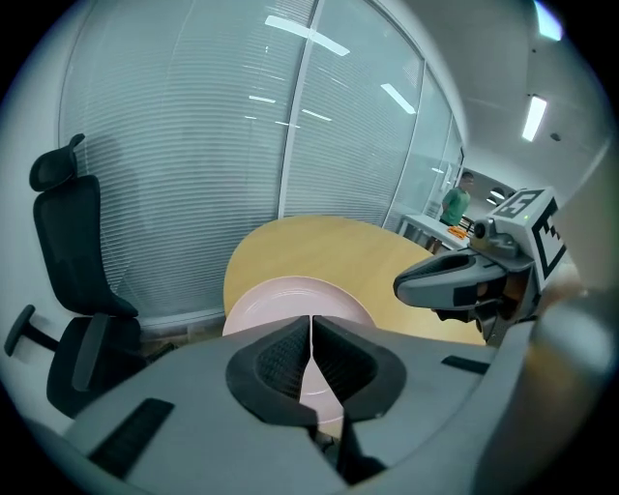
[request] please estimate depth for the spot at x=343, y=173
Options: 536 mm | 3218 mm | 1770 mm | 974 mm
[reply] 974 mm
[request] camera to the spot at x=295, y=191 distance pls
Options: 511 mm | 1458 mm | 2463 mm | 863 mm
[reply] 863 mm
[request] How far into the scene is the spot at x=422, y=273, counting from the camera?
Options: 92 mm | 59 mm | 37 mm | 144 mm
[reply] 144 mm
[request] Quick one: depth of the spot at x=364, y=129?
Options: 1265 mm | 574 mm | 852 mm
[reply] 852 mm
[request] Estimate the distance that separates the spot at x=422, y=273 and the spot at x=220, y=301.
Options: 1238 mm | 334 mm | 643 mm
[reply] 1238 mm
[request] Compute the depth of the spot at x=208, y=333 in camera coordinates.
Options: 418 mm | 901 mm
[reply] 901 mm
